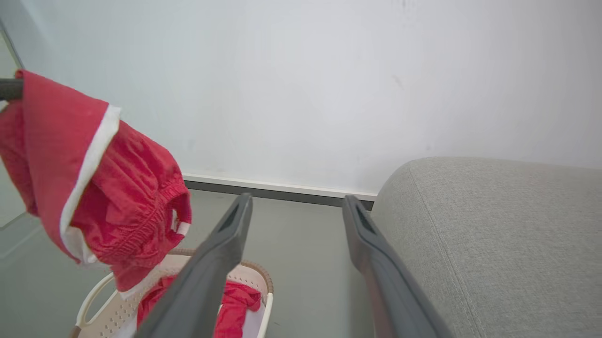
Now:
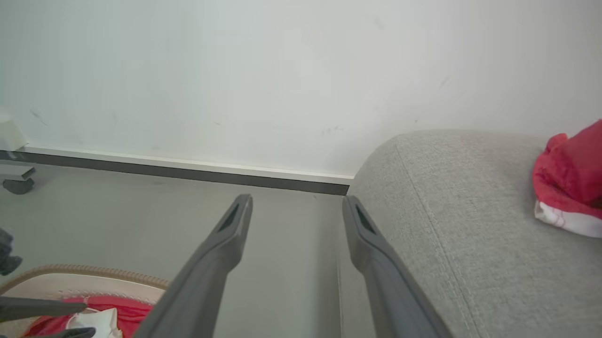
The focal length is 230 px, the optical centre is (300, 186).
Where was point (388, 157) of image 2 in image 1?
[404, 176]
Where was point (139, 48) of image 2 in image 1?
[217, 97]
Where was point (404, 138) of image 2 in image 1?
[415, 163]
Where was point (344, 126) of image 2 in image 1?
[370, 153]
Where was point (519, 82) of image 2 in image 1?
[513, 117]
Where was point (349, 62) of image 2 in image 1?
[374, 105]
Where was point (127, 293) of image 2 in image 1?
hidden
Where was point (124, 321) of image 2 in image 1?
hidden
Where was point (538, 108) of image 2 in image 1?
[533, 136]
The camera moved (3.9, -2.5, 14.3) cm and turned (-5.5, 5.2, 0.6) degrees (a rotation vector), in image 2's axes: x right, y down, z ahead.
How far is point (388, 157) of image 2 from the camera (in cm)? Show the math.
Match in image 1: (404, 176)
Lens distortion: small
Corrected for the turn = (404, 176) rotated by (5.5, -5.2, -0.6) degrees = (380, 154)
Shift in x = 380 − 388 = -8 px, too small to triangulate
Estimated depth ≈ 28.8 cm
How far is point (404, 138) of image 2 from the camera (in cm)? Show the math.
Match in image 1: (415, 163)
Lens distortion: small
Corrected for the turn = (415, 163) rotated by (5.5, -5.2, -0.6) degrees = (391, 141)
Shift in x = 391 − 404 = -13 px
Pixels from centre = 391 − 300 = 91 px
Depth = (focal length × move right − pixels from centre × move ahead) / shift = (230 × 3.9 − 91 × 14.3) / (-13) = (897 − 1301.3) / (-13) = -404.3 / (-13) = 31.1 cm
